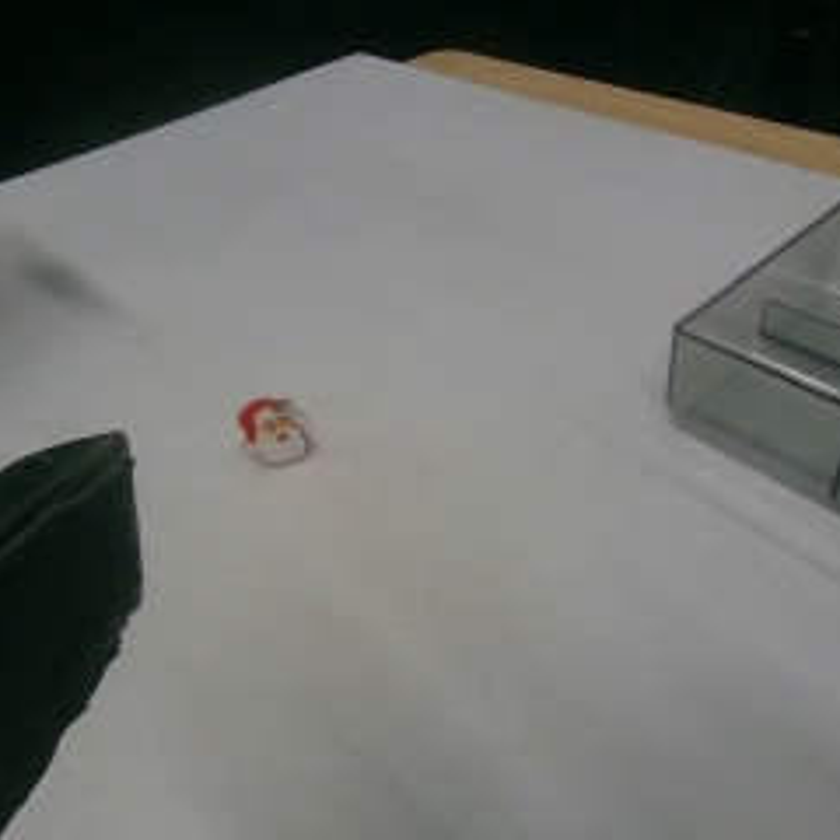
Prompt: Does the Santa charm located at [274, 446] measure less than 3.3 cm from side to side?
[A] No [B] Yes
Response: B

